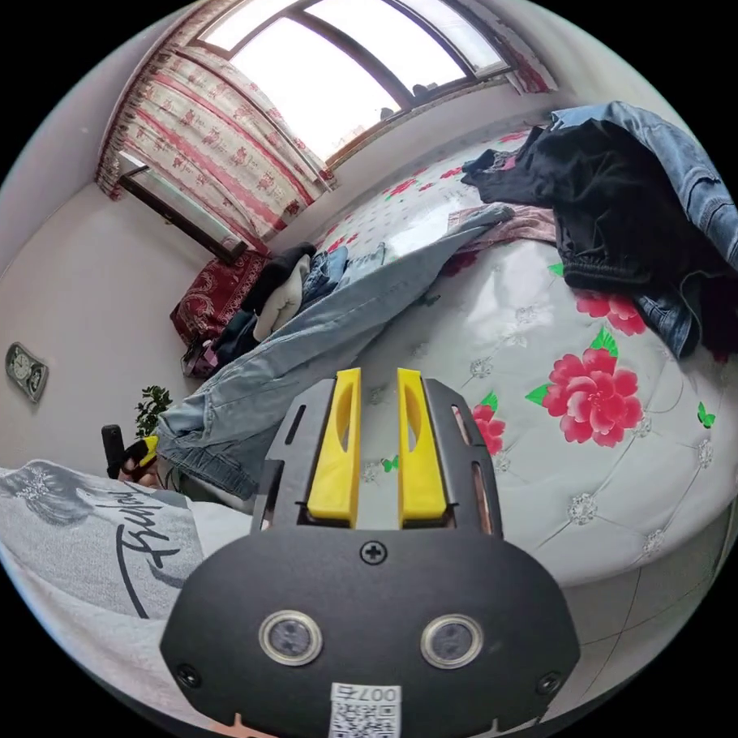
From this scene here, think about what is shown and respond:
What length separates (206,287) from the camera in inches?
61.14

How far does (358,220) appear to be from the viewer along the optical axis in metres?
1.325

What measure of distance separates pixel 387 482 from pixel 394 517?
0.054 metres

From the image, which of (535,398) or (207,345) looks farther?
(207,345)

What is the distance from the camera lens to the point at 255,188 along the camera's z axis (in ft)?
4.687

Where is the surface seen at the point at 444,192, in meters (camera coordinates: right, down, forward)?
(0.331, -0.770, 0.794)

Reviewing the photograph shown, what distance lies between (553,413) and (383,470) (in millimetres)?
262

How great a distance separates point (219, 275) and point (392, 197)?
5.062 feet

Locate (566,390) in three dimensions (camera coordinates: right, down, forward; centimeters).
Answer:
(26.0, 2.5, 23.2)

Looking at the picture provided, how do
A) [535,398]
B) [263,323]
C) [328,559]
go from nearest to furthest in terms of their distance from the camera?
1. [328,559]
2. [535,398]
3. [263,323]

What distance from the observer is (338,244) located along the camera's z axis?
1269 mm

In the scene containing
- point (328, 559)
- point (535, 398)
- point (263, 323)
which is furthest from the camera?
point (263, 323)

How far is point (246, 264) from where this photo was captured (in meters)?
1.839

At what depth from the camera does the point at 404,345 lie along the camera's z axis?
18.27 inches

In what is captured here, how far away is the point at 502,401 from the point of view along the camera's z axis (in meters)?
0.286

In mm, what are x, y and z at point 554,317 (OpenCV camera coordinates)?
(295, -85, 288)

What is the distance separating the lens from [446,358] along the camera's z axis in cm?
38.3

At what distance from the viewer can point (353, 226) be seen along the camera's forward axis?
4.228ft

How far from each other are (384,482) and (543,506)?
22.8cm

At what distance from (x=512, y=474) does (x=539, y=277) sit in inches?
13.72

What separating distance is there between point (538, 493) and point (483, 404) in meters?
0.143

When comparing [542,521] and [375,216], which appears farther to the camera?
[375,216]

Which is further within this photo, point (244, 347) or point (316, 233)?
point (316, 233)
